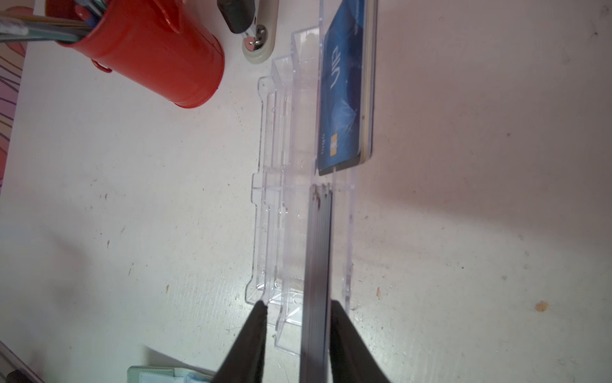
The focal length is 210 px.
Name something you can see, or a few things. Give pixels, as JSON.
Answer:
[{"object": "credit cards", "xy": [319, 248]}]

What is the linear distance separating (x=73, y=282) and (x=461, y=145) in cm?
52.5

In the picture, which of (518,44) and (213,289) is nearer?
(518,44)

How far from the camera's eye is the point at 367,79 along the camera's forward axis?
0.303 feet

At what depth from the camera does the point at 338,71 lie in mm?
109

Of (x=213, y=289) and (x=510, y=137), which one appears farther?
(x=213, y=289)

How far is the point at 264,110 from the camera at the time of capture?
23.6 centimetres

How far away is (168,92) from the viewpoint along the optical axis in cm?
23.4

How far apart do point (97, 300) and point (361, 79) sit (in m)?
0.424

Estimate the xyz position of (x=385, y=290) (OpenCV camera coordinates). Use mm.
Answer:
(81, 81, 187)

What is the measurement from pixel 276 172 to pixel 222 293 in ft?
0.460

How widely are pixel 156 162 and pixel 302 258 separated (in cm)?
22.5

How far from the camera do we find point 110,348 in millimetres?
293

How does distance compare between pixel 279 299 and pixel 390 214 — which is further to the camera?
pixel 279 299

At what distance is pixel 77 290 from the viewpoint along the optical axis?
0.323m

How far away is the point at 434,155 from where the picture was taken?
181 millimetres

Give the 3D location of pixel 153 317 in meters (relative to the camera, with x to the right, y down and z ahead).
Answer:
(-0.178, 0.149, 0.271)

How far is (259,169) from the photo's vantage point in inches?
9.20
